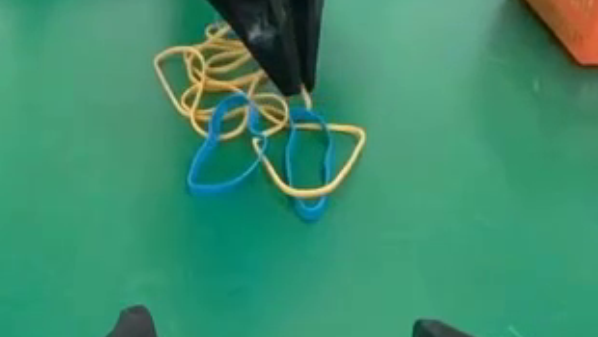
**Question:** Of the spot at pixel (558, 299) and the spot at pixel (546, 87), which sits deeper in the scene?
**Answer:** spot at pixel (546, 87)

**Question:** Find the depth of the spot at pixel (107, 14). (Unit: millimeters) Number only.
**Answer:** 444

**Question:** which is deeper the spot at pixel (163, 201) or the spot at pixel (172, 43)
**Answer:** spot at pixel (172, 43)

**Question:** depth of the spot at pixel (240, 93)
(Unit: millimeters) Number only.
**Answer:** 367

